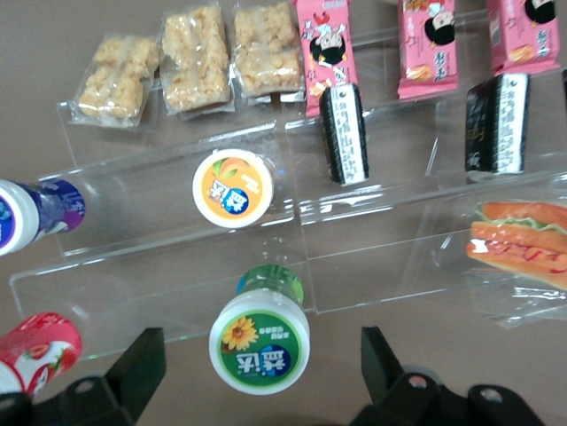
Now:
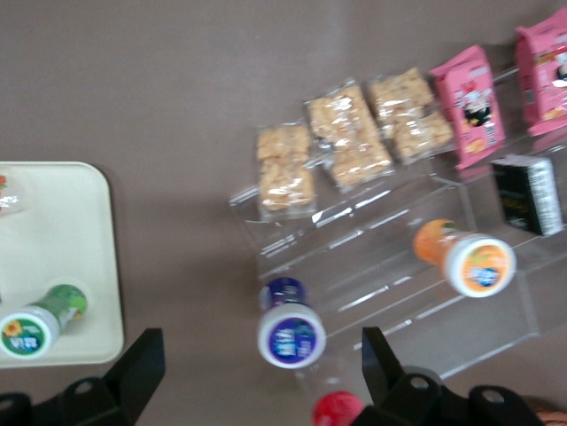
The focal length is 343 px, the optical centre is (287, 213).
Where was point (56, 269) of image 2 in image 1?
out of view
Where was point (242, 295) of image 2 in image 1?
hidden
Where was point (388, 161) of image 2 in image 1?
[220, 87]
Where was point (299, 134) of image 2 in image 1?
[143, 45]
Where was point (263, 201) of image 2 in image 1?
[78, 102]
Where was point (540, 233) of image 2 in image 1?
[340, 180]
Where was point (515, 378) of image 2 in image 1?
hidden
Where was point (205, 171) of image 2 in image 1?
[49, 72]
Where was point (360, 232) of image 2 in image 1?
hidden
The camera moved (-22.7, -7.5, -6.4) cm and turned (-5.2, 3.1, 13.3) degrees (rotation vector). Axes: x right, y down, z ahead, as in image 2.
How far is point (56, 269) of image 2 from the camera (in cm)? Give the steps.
In image 1: out of view, so can't triangulate
Estimated depth ≈ 43.3 cm
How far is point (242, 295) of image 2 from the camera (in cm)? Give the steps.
In image 1: hidden, so can't triangulate
Estimated depth ≈ 46.2 cm
